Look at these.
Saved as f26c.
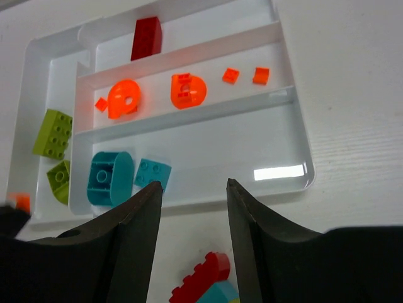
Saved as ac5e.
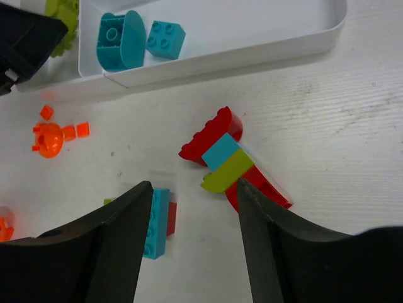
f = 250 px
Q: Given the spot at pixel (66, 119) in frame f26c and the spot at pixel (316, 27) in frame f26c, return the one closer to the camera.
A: The spot at pixel (316, 27) in frame f26c
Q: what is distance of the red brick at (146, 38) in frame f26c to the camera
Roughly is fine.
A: 13 in
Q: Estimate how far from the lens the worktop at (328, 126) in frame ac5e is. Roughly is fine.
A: 9 in
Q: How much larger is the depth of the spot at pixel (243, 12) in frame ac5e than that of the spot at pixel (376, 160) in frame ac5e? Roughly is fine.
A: 2 in
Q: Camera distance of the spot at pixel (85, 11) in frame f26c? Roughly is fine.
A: 16 in
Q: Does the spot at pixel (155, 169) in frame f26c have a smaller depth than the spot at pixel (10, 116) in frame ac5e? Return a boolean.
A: True
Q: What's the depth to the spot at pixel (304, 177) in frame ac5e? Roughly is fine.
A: 9 in
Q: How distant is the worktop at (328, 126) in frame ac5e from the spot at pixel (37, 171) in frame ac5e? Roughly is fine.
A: 14 in
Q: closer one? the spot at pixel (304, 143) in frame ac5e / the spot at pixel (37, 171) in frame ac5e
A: The spot at pixel (304, 143) in frame ac5e
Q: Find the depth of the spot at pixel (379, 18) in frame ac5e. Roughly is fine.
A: 8 in
